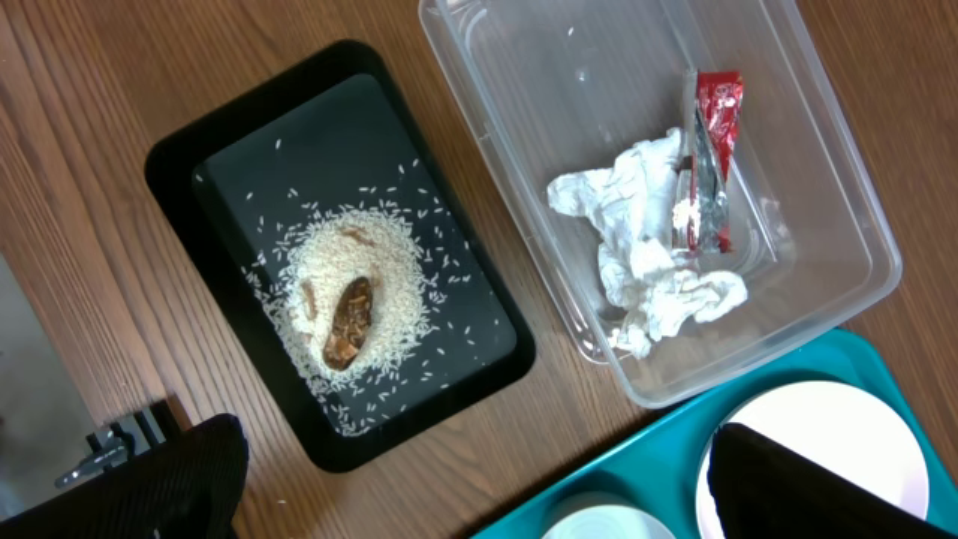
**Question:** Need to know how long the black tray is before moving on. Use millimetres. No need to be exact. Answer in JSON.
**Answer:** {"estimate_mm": 283}

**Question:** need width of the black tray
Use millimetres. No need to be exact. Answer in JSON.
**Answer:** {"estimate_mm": 192}

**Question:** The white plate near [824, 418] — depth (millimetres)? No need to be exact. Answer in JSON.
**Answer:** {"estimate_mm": 391}

